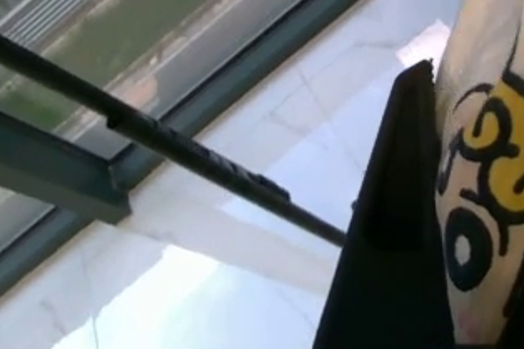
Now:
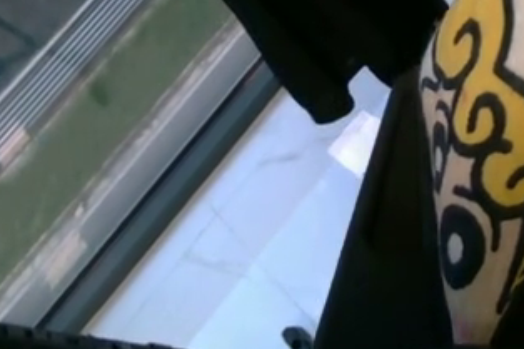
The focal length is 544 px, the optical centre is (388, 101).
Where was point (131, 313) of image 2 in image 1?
hidden
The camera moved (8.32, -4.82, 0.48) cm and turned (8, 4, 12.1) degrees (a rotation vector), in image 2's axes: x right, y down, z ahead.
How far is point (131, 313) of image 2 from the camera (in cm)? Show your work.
Match in image 1: hidden, so can't triangulate
Depth ≈ 145.6 cm
